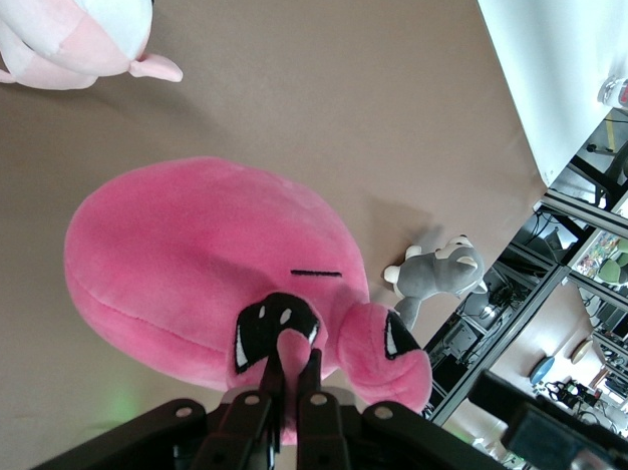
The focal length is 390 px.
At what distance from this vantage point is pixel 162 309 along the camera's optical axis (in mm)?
187

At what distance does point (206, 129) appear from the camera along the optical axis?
51.5 centimetres

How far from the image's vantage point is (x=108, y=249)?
0.625 ft

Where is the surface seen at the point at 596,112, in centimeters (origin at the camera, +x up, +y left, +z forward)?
(35.0, -80.6, 109.3)

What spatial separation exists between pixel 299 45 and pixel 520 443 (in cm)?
51.1

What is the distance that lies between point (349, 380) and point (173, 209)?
125mm

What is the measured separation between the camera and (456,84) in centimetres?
73.0

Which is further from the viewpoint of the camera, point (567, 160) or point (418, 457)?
point (567, 160)

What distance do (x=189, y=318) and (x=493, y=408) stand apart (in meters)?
0.25

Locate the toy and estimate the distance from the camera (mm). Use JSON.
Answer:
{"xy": [196, 254], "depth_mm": 195}

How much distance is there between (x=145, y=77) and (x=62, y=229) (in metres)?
0.21

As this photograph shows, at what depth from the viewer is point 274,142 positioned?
22.79 inches

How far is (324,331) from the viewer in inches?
6.61

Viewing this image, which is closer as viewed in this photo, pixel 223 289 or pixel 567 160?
pixel 223 289

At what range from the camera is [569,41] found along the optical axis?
0.86 m

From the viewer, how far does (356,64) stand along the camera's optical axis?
59.3 centimetres

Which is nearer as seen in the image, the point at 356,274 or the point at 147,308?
the point at 147,308

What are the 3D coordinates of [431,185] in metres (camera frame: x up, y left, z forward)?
(0.106, -0.254, 0.833)
